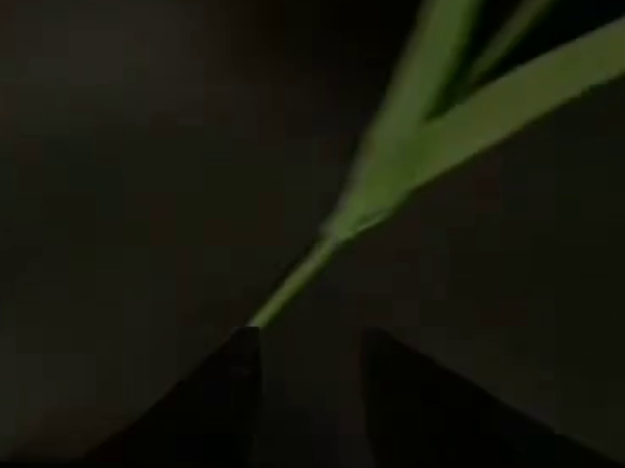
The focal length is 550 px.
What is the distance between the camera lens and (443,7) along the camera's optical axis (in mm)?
135

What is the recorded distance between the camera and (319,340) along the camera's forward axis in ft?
0.67

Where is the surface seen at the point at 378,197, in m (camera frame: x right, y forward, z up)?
(0.019, 0.167, 0.011)

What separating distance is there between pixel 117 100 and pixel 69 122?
19 mm

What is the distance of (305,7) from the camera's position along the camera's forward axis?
143mm

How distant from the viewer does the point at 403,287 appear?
18.7 centimetres

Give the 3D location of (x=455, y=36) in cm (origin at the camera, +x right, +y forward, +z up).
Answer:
(3.4, 13.7, 4.7)

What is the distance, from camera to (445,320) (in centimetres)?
19.2

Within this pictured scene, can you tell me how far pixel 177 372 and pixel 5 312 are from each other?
0.08 meters

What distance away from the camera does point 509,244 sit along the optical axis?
0.17m

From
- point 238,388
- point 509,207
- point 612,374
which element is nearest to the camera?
point 238,388

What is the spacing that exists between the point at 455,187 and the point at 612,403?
105 millimetres

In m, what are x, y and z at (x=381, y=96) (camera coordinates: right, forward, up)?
(0.018, 0.153, 0.037)

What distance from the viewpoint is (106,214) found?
7.32 inches

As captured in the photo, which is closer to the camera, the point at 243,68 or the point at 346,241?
the point at 243,68

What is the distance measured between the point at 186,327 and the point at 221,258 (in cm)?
3.9

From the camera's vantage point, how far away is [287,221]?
0.586ft

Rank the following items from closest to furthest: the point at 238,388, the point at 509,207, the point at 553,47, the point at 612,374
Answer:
the point at 238,388, the point at 553,47, the point at 509,207, the point at 612,374

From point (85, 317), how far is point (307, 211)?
0.11 metres

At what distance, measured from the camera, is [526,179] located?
16.1cm

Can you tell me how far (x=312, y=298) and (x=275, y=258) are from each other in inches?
0.82

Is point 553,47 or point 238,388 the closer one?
point 238,388

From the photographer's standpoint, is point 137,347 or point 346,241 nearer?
point 346,241
